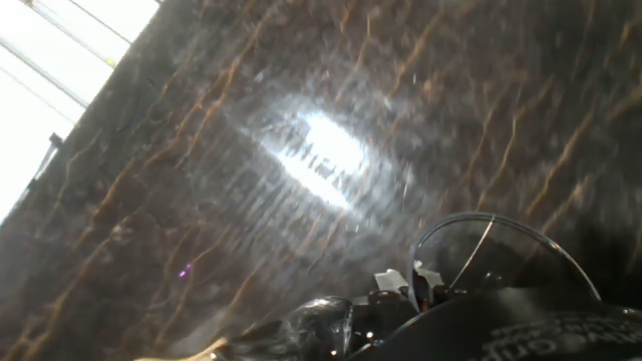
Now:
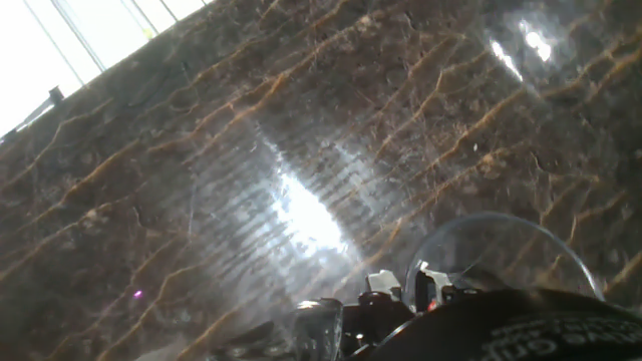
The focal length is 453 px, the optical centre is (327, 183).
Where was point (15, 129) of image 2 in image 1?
[34, 178]
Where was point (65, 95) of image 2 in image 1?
[63, 137]
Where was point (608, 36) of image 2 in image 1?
out of view
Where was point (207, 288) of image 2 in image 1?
[226, 262]
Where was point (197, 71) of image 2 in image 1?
[162, 84]
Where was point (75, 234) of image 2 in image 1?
[110, 248]
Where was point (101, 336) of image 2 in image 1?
[155, 322]
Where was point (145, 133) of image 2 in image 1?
[139, 150]
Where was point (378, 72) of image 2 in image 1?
[315, 35]
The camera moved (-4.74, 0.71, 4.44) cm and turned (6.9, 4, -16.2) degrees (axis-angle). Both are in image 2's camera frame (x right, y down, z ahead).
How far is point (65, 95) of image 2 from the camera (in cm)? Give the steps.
Match in image 1: (63, 137)
Lens distortion: small
Corrected for the turn = (63, 137) rotated by (-6.9, -4, 16.2) degrees = (40, 112)
Shift in x = 40 − 65 = -25 px
Pixels from centre = 40 − 327 = -287 px
Depth = (focal length × move right − pixels from centre × move ahead) ÷ shift = (453 × (-4.74) − (-287) × 4.44) ÷ (-25) = (-2147.22 − (-1274.28)) ÷ (-25) = -872.94 ÷ (-25) = 34.9 cm
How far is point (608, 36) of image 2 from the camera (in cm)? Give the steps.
Match in image 1: out of view, so can't triangulate
Depth ≈ 35.7 cm
